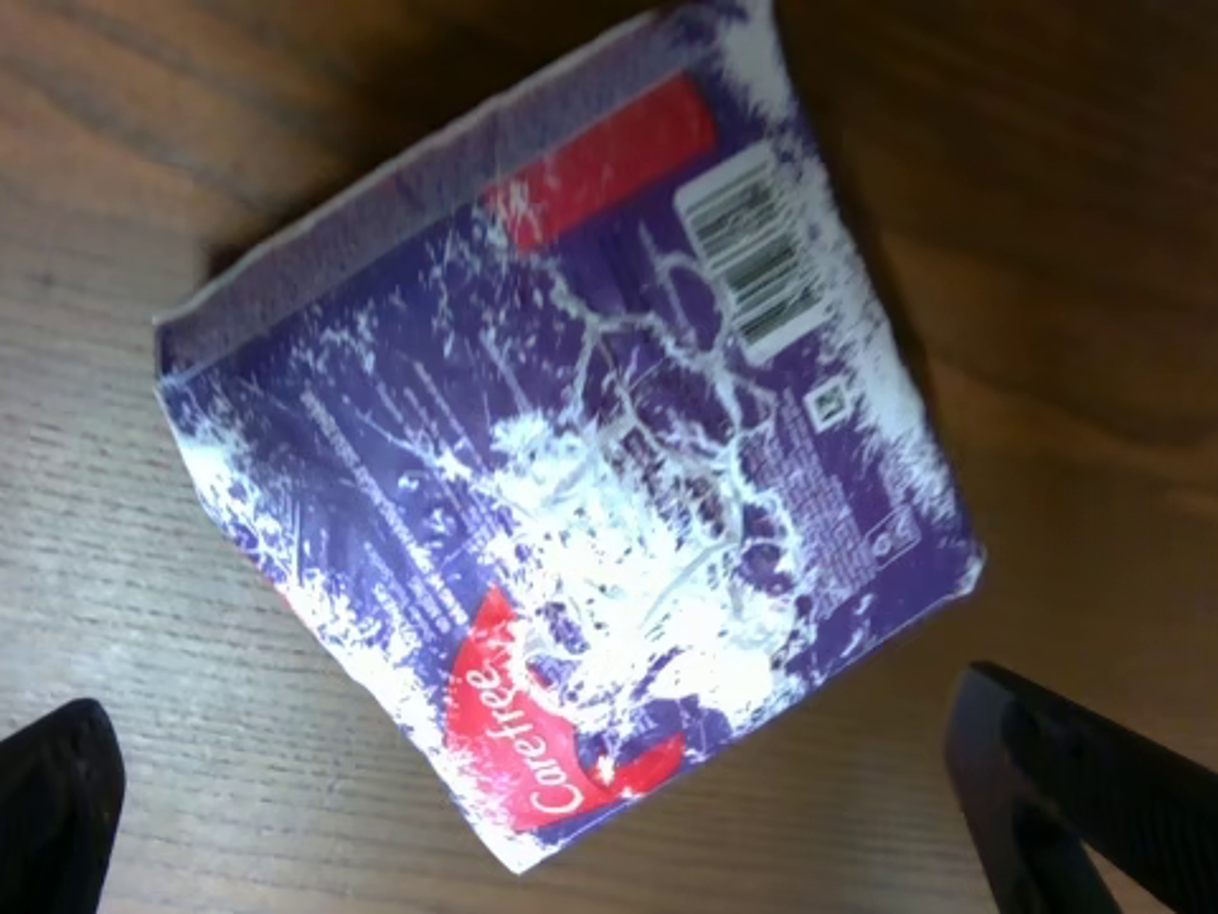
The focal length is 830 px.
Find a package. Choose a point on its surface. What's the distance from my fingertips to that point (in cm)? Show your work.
Where the fingertips would meet: pixel (508, 756), depth ≈ 9.5 cm
Package: pixel (544, 404), depth ≈ 13.4 cm
Ahead = object depth - fingertip depth = 13.4 - 9.5 = 3.9 cm
Right of the fingertips ≈ 0.6 cm
Down from the fingertips ≈ -4.3 cm
Total distance = sqrt(ahead^2 + right^2 + down^2) = sqrt(3.9^2 + 0.6^2 + (-4.3)^2) = 5.8 cm
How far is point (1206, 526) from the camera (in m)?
0.246
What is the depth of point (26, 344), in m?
0.169
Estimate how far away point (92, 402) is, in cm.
17.6
